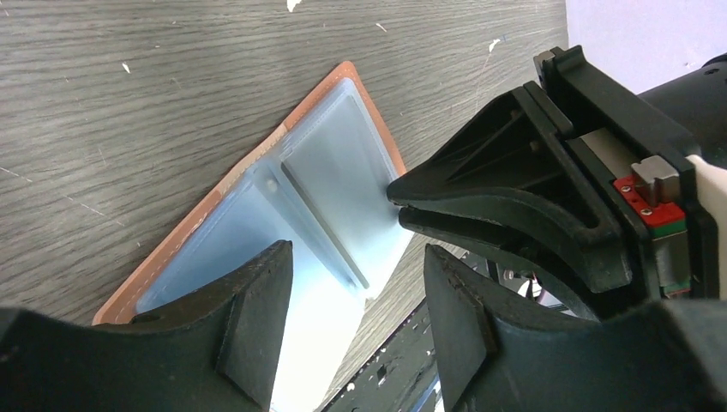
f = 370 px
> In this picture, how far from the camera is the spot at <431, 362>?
~26.7 centimetres
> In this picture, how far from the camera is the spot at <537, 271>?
~14.6 centimetres
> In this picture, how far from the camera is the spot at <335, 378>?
~19.5 centimetres
